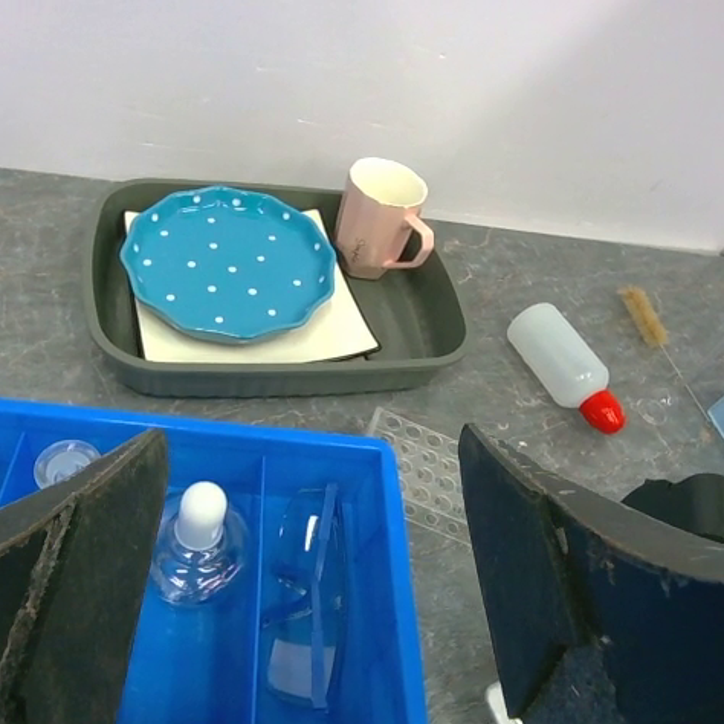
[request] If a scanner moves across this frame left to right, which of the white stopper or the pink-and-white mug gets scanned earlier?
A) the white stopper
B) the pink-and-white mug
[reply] A) the white stopper
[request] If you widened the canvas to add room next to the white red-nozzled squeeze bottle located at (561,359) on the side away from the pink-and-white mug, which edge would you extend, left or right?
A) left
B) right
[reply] B) right
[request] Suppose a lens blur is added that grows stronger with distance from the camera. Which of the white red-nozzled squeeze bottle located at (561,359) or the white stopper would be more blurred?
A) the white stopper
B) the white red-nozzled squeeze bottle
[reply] B) the white red-nozzled squeeze bottle
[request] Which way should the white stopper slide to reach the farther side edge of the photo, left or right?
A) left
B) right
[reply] B) right
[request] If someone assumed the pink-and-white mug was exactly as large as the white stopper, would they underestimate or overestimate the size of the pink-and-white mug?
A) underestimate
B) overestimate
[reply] A) underestimate
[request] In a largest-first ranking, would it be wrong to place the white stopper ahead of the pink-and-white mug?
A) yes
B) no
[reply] A) yes
